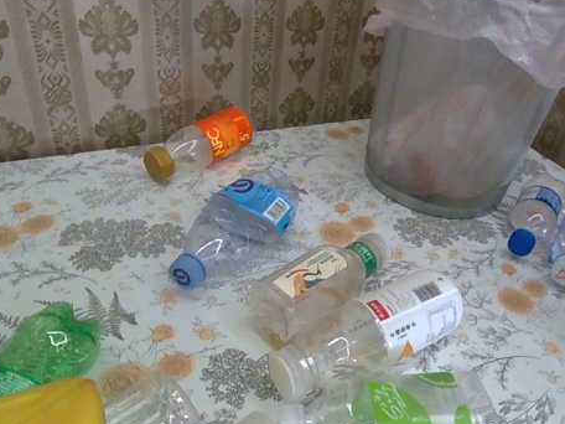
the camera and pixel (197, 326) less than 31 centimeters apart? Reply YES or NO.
NO.
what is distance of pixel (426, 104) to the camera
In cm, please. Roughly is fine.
It's 56 centimeters away.
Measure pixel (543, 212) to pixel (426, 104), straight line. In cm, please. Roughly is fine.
I get 20 centimeters.
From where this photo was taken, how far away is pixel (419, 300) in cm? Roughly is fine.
41 centimeters, roughly.
